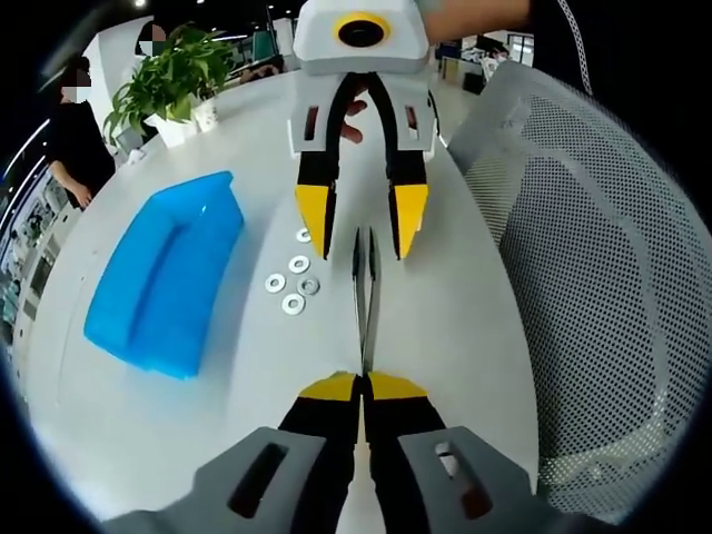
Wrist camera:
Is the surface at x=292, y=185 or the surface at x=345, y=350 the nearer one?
The surface at x=345, y=350.
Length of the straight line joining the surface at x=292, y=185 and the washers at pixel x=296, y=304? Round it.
Approximately 14 cm.
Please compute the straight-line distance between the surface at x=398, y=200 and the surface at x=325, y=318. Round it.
Approximately 8 cm.
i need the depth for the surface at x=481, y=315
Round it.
Approximately 14 cm.
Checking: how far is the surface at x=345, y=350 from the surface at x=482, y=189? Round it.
Approximately 23 cm.
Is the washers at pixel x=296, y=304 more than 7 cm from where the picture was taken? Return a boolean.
True
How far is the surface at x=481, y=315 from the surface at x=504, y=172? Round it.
Approximately 17 cm.
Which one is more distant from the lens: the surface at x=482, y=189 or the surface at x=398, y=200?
The surface at x=482, y=189.
